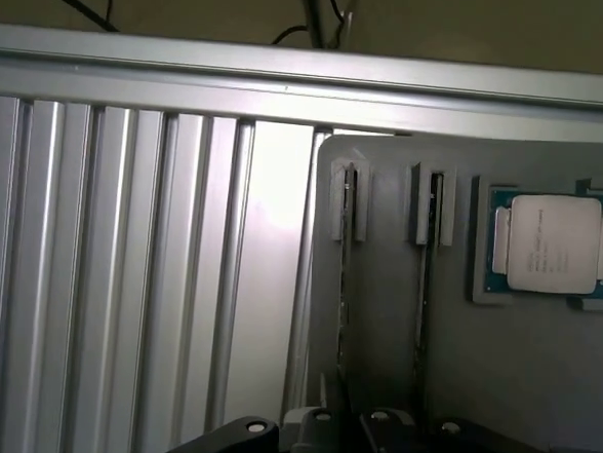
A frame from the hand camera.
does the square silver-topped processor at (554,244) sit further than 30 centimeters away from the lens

no

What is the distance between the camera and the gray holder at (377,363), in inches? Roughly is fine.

7 inches

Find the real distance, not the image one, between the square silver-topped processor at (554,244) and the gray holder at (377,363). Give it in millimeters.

93 millimeters

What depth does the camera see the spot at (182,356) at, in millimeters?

209 millimeters

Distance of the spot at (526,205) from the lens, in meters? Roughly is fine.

0.17 meters

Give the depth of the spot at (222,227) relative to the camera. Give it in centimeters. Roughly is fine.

21 centimeters

